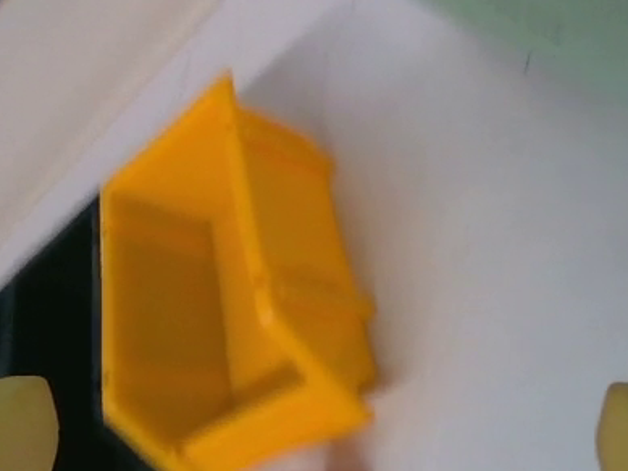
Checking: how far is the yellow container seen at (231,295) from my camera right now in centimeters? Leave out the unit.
39.5
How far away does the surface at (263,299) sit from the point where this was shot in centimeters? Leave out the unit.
26.2
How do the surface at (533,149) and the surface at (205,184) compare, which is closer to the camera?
surface at (533,149)
